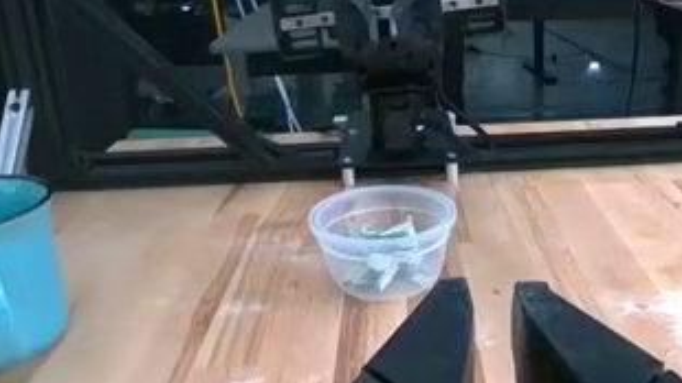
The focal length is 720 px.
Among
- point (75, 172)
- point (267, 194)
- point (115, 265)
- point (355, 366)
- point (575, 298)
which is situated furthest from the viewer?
point (75, 172)

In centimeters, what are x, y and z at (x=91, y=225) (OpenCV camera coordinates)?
(-22.5, 3.1, 68.3)

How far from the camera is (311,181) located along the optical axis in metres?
0.750

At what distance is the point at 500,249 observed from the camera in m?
0.565

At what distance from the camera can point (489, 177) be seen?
72.5 cm

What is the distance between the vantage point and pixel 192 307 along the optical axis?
20.48 inches

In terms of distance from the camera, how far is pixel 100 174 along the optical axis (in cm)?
78.0

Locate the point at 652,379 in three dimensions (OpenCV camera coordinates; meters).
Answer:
(0.032, 0.019, 0.069)

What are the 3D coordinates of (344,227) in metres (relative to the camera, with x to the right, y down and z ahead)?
(0.004, 0.028, 0.546)

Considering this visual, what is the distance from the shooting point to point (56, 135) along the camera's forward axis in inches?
30.47

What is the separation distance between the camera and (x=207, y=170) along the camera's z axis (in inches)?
30.32

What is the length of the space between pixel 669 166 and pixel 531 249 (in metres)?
0.259

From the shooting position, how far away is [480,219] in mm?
626

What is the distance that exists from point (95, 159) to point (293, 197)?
0.820ft

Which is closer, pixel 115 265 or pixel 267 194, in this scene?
pixel 115 265

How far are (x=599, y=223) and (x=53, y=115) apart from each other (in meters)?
0.553

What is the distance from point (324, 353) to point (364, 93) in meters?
0.355

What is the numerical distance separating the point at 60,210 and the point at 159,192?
92 millimetres

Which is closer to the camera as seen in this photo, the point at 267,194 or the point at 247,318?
the point at 247,318

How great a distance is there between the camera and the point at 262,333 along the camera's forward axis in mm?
476

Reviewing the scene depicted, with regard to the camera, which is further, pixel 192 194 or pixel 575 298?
pixel 192 194

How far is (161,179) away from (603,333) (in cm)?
72.4

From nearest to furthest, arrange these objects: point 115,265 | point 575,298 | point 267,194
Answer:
point 575,298
point 115,265
point 267,194
